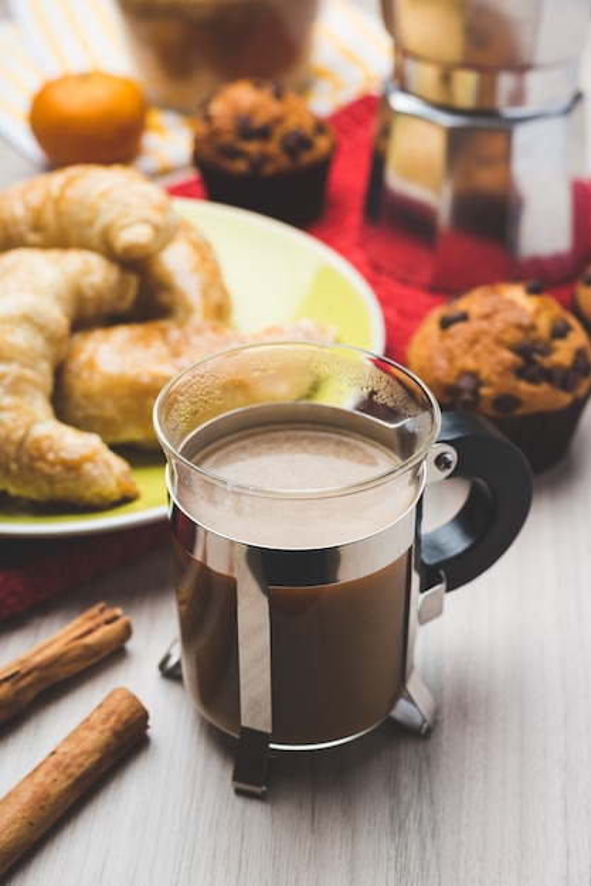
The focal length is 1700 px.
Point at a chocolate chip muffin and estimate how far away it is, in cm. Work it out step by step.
Pixel: (264, 150)
Edges: (210, 98), (322, 207)
Size in the image = √((322 - 210)² + (207 - 98)²) = 156 px
True size ≈ 7.5 cm
Depth = focal length · true size / size in the image = 1700 · 7.5 / 156 = 81.7 cm
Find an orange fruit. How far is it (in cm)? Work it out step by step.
Pixel: (88, 118)
Edges: (30, 121), (145, 115)
Size in the image = √((145 - 30)² + (121 - 115)²) = 115 px
True size ≈ 5.8 cm
Depth = focal length · true size / size in the image = 1700 · 5.8 / 115 = 85.7 cm
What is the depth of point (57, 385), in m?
0.68
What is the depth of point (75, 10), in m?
1.02
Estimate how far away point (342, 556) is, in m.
0.52
